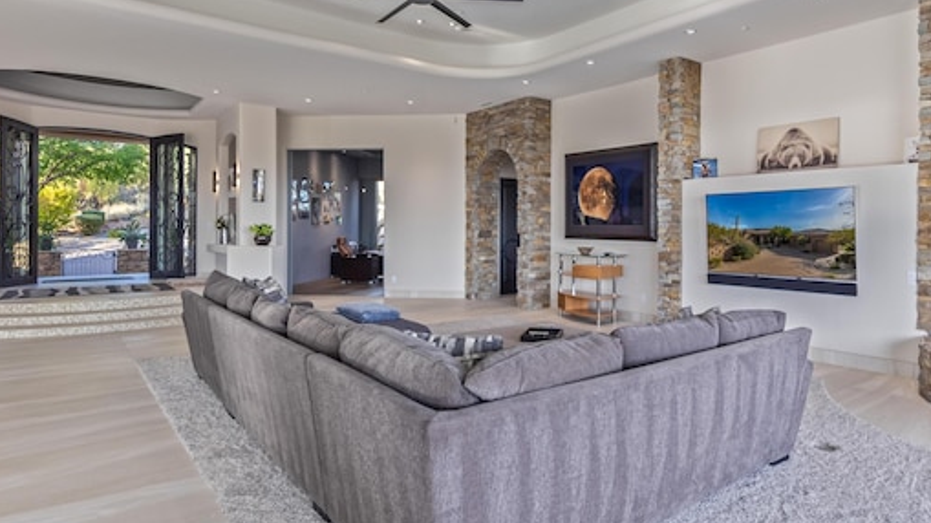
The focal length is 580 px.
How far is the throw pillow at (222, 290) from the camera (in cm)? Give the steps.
Edges: (212, 271), (240, 285)
Actual size ≈ 22.7 cm
Apparent size = √((240 - 212)² + (285 - 271)²) = 31 px
Depth = focal length × actual size / apparent size = 580 × 22.7 / 31 = 424.7 cm
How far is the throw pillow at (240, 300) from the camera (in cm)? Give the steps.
Edges: (248, 284), (235, 313)
Actual size ≈ 20.5 cm
Apparent size = √((248 - 235)² + (313 - 284)²) = 32 px
Depth = focal length × actual size / apparent size = 580 × 20.5 / 32 = 371.6 cm
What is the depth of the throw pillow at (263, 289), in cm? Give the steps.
Edges: (241, 279), (287, 299)
Actual size ≈ 39.6 cm
Apparent size = √((287 - 241)² + (299 - 279)²) = 50 px
Depth = focal length × actual size / apparent size = 580 × 39.6 / 50 = 459.4 cm
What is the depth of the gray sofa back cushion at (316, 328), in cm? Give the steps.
Edges: (288, 316), (341, 339)
Actual size ≈ 27.0 cm
Apparent size = √((341 - 288)² + (339 - 316)²) = 58 px
Depth = focal length × actual size / apparent size = 580 × 27.0 / 58 = 270.0 cm
